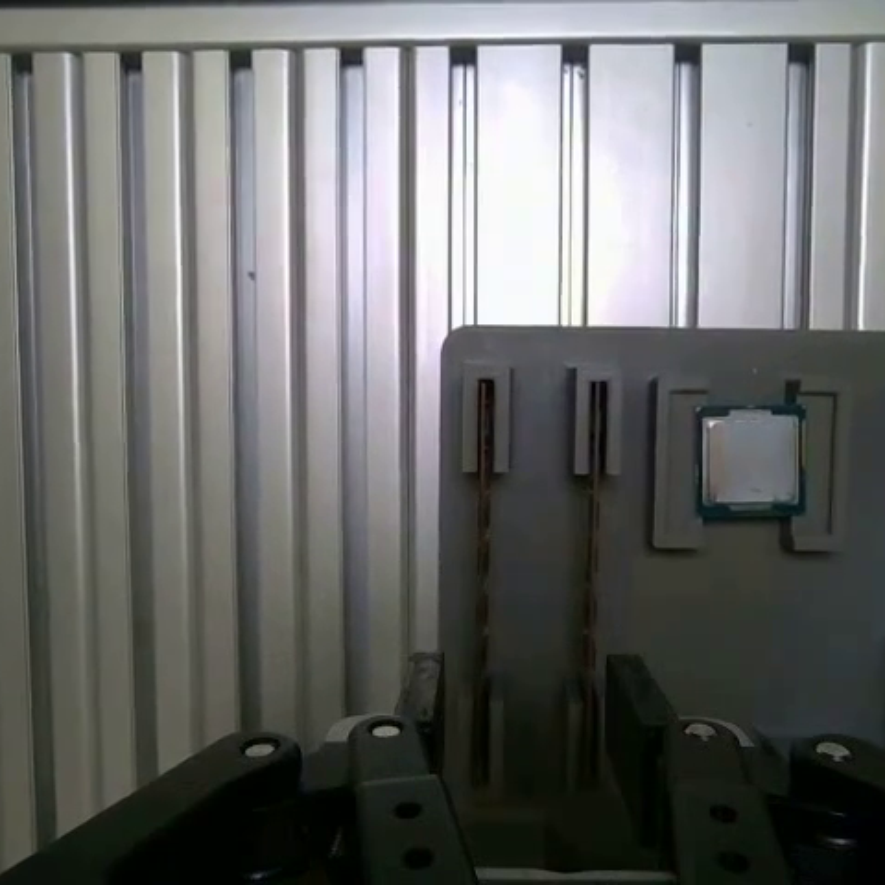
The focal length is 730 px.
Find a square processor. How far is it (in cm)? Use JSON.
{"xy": [751, 471], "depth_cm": 24.0}
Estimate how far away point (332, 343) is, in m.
0.259
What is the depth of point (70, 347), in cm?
26.2
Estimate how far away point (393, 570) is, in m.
0.263
